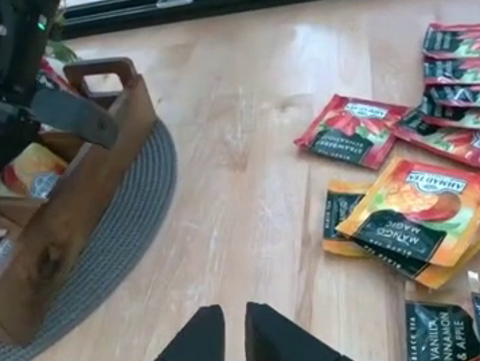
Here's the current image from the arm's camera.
Input: What forward advance puts the fingertips level with the tray near (31, 235)?
1) 161 mm
2) 39 mm
3) 80 mm
Output: 1
Input: How far should the hand move laterally to line up with the tray near (31, 235)?
1) left by 110 mm
2) right by 110 mm
Output: 1
